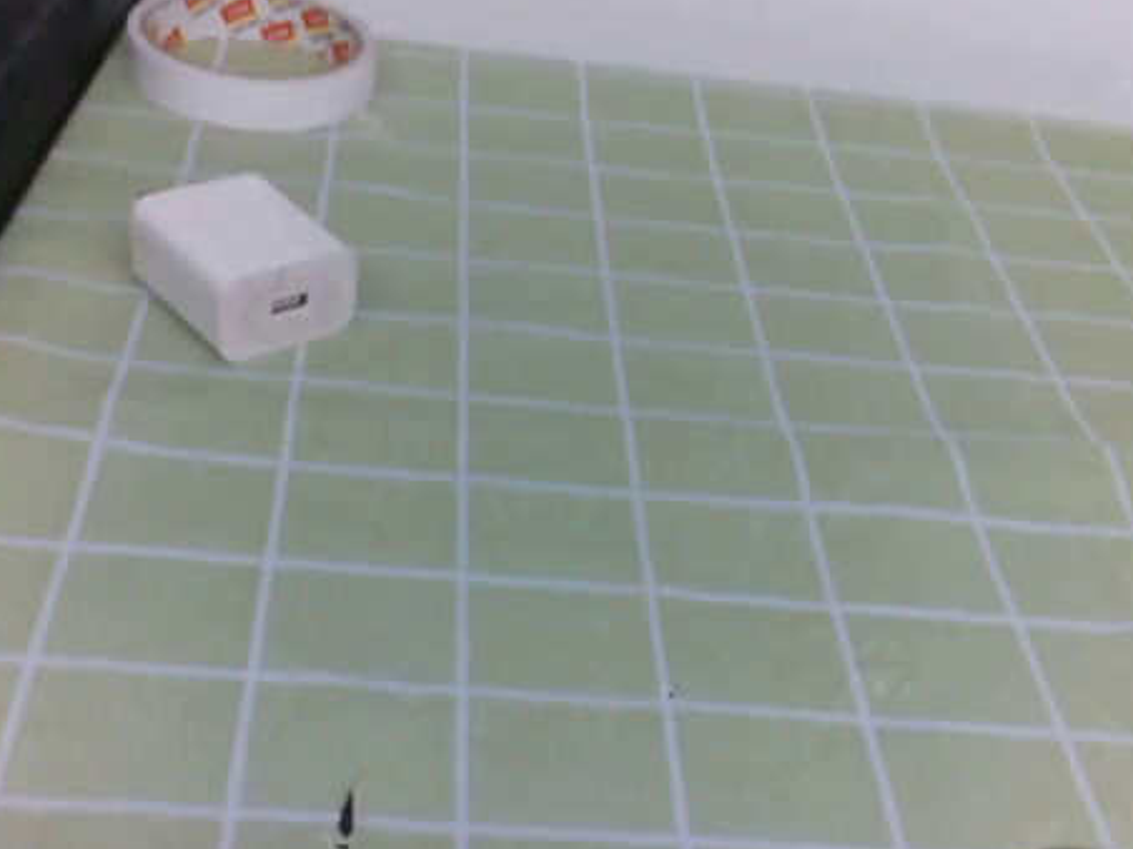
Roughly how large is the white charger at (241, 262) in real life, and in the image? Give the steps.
Physical span ~ 6.6 cm
Opposite edges: (163, 190), (322, 335)
Apparent span = sqrt((322 - 163)**2 + (335 - 190)**2) = 215 px
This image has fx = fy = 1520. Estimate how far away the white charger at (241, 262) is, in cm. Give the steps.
Distance = focal length * physical span / apparent span = 1520 * 6.6 / 215 = 46.7 cm
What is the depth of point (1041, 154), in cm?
66.5
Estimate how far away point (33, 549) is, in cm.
38.2
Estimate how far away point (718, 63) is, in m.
0.687
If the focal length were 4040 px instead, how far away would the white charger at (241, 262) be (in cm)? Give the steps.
Distance = focal length * physical span / apparent span = 4040 * 6.6 / 215 = 124.0 cm
